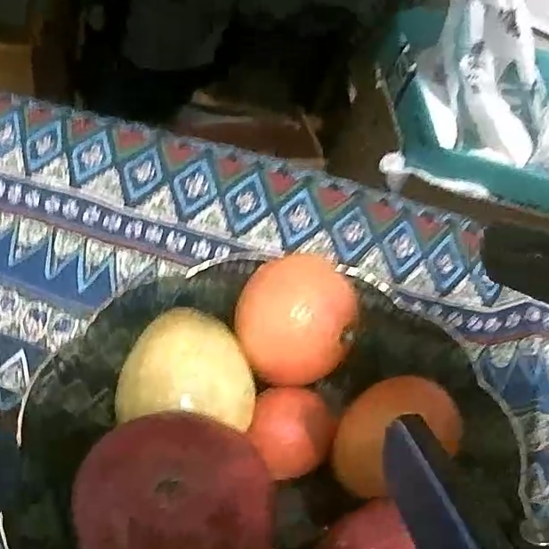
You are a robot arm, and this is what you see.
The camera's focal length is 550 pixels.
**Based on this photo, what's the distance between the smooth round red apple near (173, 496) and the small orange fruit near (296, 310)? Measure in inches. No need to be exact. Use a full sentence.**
The vector from the smooth round red apple near (173, 496) to the small orange fruit near (296, 310) has a length of 4 in.

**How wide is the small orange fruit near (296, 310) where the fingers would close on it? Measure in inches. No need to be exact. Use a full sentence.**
A grasp on the small orange fruit near (296, 310) requires a jaw opening of about 2 in.

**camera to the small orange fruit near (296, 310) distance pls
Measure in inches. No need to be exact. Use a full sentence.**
The depth of the small orange fruit near (296, 310) is 10 in.

